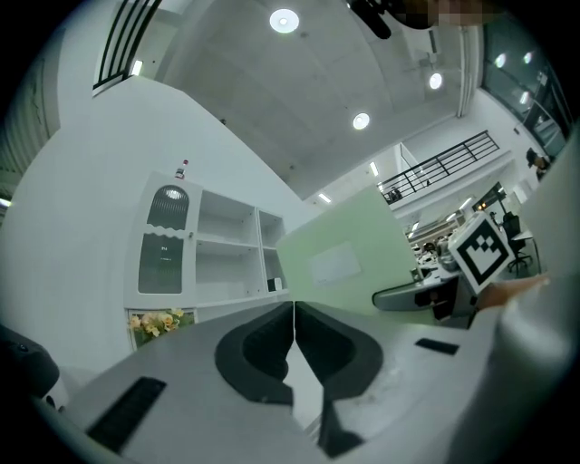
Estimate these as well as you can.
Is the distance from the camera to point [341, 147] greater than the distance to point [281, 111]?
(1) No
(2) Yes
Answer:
2
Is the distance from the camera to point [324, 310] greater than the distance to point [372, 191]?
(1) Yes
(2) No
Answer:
2
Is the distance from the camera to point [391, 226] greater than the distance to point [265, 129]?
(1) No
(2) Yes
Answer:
1
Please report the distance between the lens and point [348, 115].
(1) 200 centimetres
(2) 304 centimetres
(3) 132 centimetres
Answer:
2
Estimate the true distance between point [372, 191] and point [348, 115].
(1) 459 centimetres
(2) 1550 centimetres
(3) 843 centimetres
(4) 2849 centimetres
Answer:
1
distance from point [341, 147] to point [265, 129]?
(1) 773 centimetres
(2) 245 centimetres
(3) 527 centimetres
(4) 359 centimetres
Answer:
2
